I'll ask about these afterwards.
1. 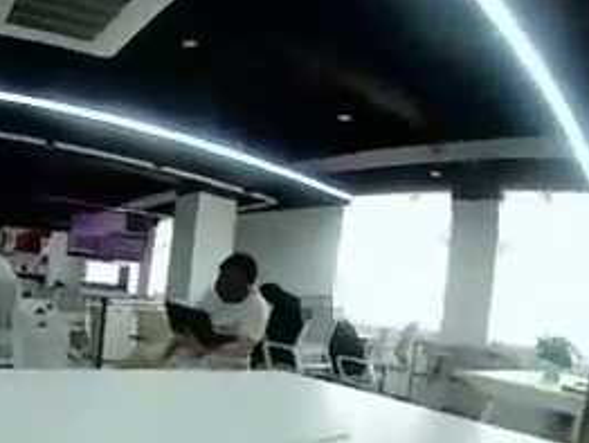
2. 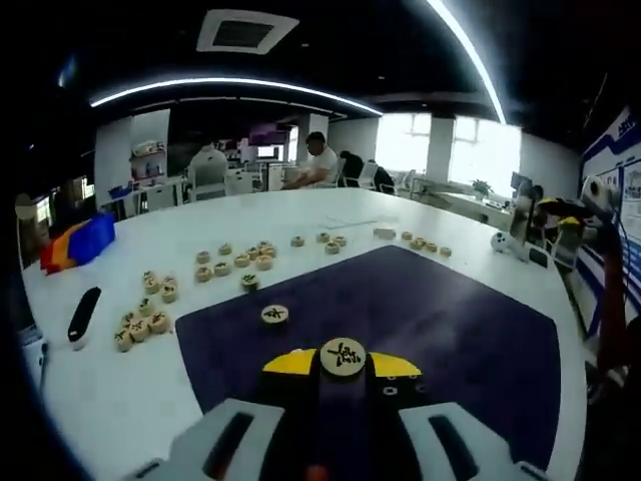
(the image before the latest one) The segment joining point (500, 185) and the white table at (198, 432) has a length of 5.04 m.
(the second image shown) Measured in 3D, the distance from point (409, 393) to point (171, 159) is 5.77 m.
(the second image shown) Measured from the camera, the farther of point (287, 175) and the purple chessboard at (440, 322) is point (287, 175).
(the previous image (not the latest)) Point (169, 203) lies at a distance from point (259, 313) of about 4.66 m.
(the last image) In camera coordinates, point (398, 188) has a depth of 4.43 m.
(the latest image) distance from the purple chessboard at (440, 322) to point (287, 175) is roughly 5.51 m
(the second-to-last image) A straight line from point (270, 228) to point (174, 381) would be 6.14 m long.
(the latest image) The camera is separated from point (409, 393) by 0.07 m.
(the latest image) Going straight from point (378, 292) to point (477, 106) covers 5.00 m.
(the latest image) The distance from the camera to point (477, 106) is 2.79 m.
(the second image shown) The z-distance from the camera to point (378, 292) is 0.26 m.
